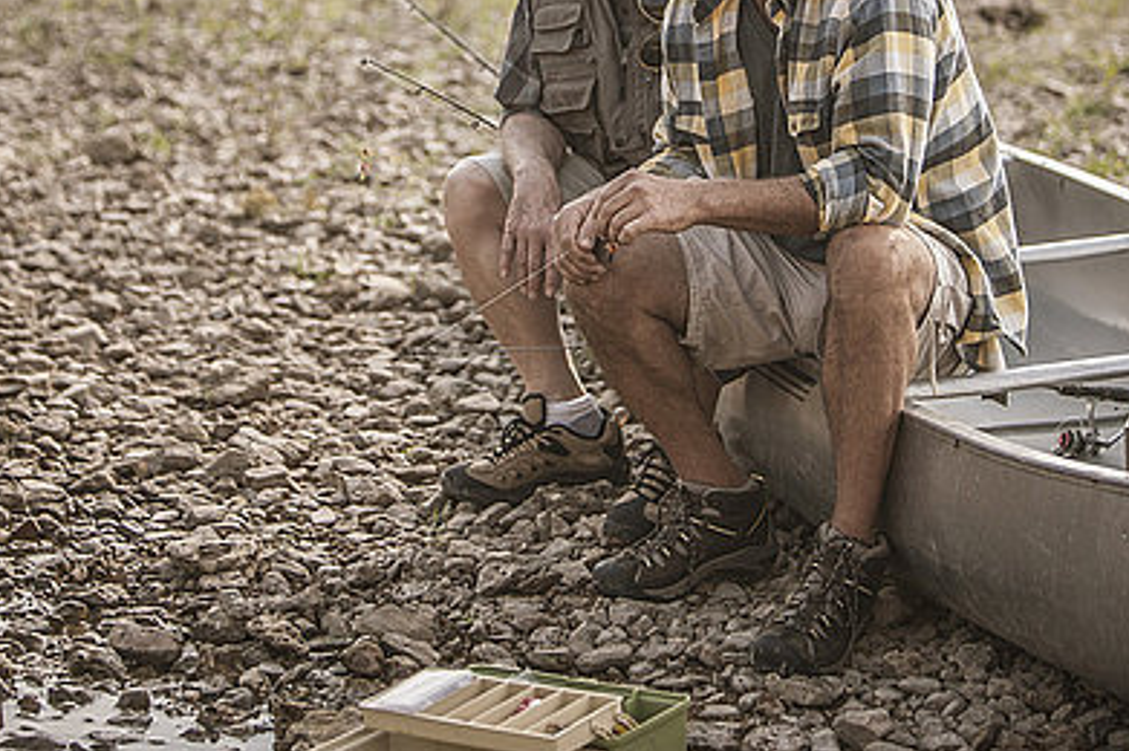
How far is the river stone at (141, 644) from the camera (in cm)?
436.3
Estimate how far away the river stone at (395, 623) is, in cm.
440.6
